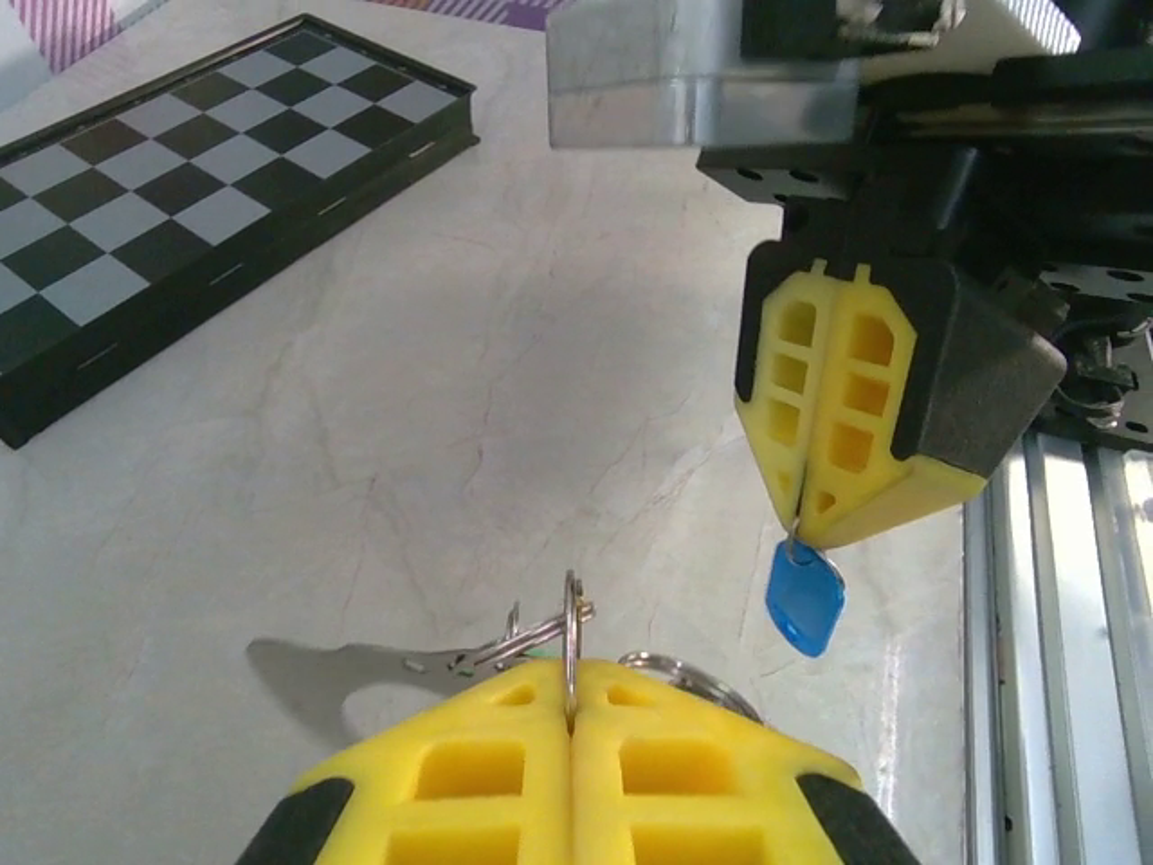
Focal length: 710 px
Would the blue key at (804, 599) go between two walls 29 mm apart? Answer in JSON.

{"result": true}

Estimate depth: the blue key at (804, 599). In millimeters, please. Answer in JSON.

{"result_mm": 170}

